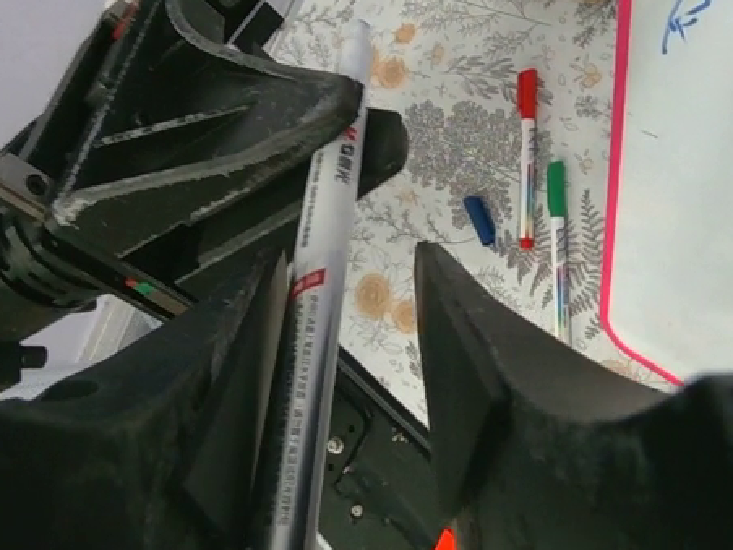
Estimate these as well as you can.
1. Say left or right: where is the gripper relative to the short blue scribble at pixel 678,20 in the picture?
Left
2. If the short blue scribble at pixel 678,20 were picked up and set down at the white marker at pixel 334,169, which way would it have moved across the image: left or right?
Left
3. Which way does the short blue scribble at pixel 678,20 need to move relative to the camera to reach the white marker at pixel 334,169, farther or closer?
Closer
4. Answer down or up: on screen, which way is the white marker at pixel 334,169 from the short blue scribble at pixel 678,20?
Down
